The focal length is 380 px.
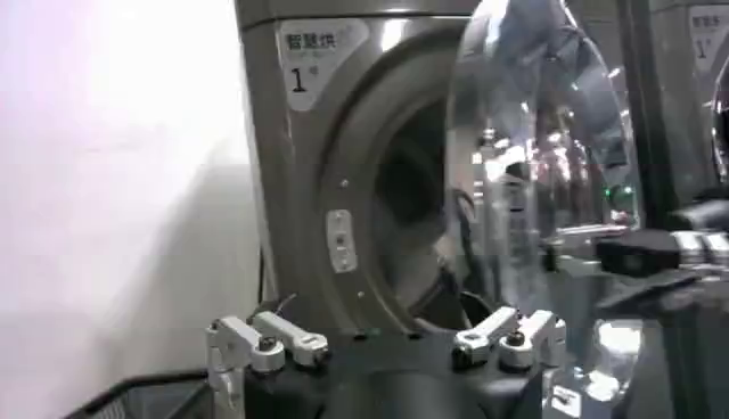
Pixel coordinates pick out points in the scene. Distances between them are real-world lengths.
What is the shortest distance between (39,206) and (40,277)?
0.212 metres

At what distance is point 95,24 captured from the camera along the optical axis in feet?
3.867

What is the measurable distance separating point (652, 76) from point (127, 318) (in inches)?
59.14

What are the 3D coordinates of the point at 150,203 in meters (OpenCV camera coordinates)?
(-0.684, -0.021, 1.211)

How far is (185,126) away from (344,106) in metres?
0.945

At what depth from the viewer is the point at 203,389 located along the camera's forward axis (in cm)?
95.5

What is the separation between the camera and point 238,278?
1.285 metres

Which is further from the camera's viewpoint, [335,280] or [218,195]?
[218,195]

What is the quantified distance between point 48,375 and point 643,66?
5.626 ft

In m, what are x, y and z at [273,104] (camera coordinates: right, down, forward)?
(-0.116, -0.140, 0.496)

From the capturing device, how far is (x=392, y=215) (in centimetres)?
54.8

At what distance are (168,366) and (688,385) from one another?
1352mm

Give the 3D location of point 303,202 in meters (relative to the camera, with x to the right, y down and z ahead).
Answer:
(-0.077, -0.010, 0.494)

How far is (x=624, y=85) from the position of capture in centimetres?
71.3

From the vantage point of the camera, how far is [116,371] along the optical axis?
1168 mm

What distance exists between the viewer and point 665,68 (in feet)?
2.304

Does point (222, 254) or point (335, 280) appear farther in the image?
point (222, 254)

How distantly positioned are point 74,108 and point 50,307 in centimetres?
61.2

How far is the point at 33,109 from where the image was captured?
112.6 cm

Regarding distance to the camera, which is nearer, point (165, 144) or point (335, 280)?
point (335, 280)

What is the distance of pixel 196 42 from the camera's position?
126.6 centimetres
